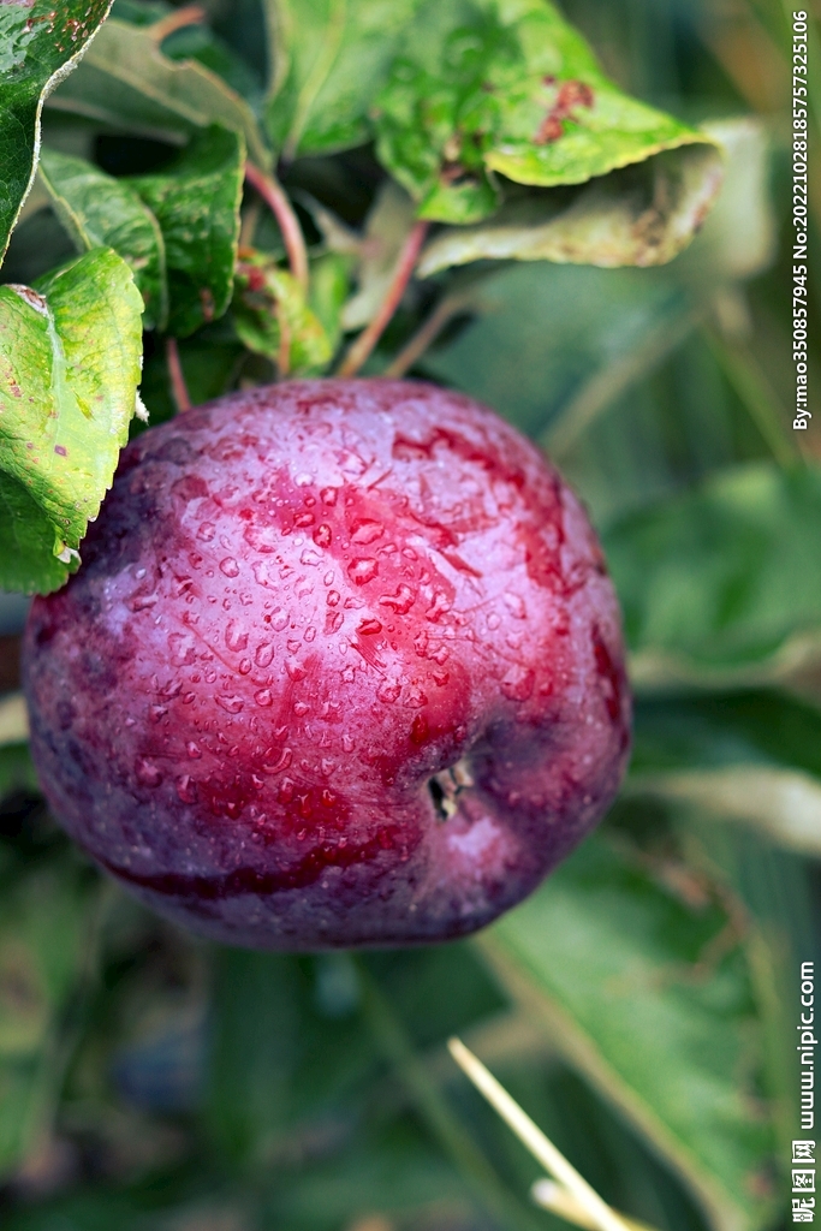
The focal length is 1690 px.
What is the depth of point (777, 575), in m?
0.302
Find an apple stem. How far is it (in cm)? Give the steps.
Position in the image: (387, 302)
Edge pixels: (349, 375), (427, 222)
Size in pixels = √((427 − 349)² + (375 − 222)²) = 172 px
True size ≈ 2.4 cm
Depth = focal length × true size ÷ size in pixels = 1690 × 2.4 ÷ 172 = 23.6 cm
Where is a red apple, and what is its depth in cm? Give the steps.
Position in the image: (329, 671)
Edge pixels: (35, 755), (611, 587)
Size in pixels = √((611 − 35)² + (755 − 587)²) = 600 px
True size ≈ 7.3 cm
Depth = focal length × true size ÷ size in pixels = 1690 × 7.3 ÷ 600 = 20.6 cm
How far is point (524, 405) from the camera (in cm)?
30.6
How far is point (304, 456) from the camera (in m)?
0.205
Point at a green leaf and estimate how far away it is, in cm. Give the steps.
Position in the image: (594, 219)
Edge pixels: (421, 259), (717, 190)
Size in pixels = √((717 − 421)² + (259 − 190)²) = 304 px
True size ≈ 4.2 cm
Depth = focal length × true size ÷ size in pixels = 1690 × 4.2 ÷ 304 = 23.3 cm
